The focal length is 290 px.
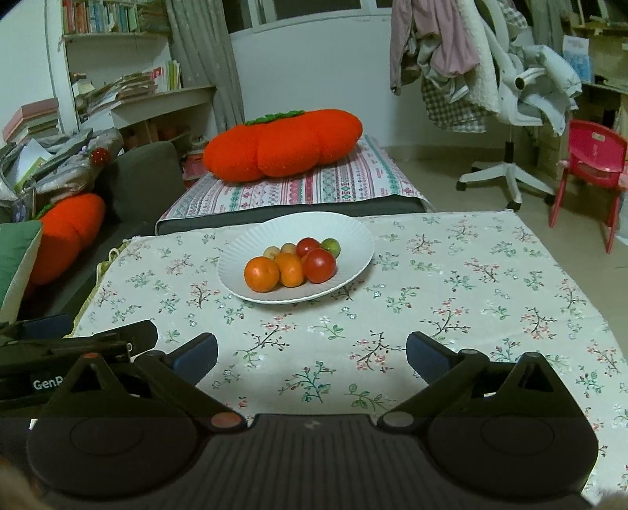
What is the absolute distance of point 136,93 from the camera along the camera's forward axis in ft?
3.01

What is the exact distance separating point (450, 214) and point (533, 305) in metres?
0.26

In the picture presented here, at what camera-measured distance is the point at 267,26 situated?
145.0 cm

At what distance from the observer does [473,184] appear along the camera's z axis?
4.540 feet

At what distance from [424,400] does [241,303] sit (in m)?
0.33

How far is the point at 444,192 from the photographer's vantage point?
1.36m

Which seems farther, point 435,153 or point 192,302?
point 435,153

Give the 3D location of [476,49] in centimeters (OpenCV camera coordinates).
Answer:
(58.8, -77.6, 70.0)

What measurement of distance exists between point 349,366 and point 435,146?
76.03 inches

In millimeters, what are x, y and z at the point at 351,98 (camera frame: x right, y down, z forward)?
(260, -1105, 1689)

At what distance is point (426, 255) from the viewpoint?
1.336ft

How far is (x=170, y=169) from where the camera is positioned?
68.9 cm

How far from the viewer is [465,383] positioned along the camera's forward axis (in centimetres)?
6.7

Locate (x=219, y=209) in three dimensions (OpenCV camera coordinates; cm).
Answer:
(-18.3, -11.2, 55.0)

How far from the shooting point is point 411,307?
0.33m

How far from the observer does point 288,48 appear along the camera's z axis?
1.53m

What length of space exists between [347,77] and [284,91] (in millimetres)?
438

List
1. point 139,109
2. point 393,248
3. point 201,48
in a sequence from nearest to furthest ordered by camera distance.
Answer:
point 393,248, point 139,109, point 201,48

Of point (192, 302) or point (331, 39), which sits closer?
point (192, 302)

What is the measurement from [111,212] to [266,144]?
18.34 inches

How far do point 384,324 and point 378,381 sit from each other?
75mm

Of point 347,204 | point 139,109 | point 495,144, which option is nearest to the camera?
point 347,204

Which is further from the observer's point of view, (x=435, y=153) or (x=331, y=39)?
(x=435, y=153)
